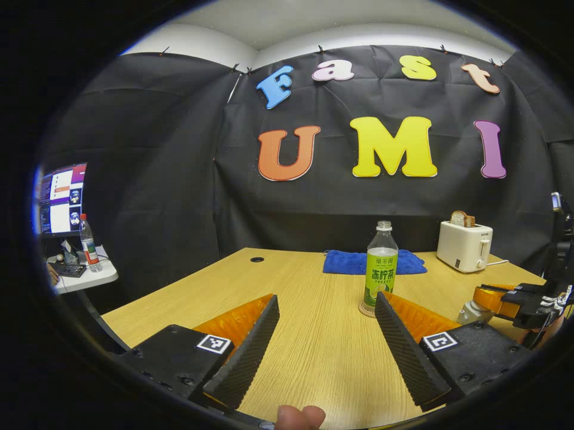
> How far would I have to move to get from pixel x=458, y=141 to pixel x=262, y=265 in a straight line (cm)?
93 cm
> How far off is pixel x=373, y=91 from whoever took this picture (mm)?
619 mm
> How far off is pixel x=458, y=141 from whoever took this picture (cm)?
47 cm
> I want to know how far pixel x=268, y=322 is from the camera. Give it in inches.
5 in
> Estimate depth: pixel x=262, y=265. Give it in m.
0.60 m
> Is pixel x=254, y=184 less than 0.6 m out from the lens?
no
